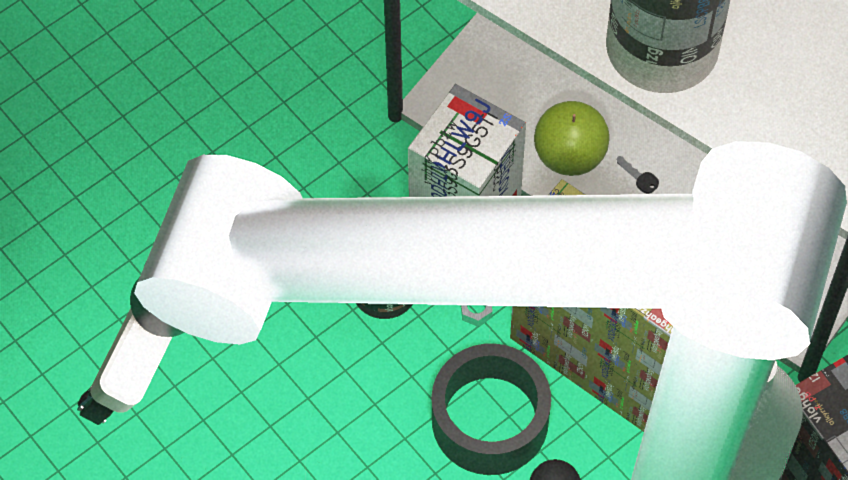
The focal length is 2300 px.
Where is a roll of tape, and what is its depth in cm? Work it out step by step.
Location: (490, 368)
Edge pixels: (432, 409), (550, 409)
Size in pixels = 550 − 432 = 118 px
True size ≈ 9.6 cm
Distance from the camera = focal length × true size ÷ size in pixels = 2300 × 9.6 ÷ 118 = 187.1 cm
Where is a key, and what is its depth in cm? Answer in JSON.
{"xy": [640, 178], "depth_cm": 200.6}
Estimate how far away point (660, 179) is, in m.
2.009
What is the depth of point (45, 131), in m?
2.048
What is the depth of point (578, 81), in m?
2.054
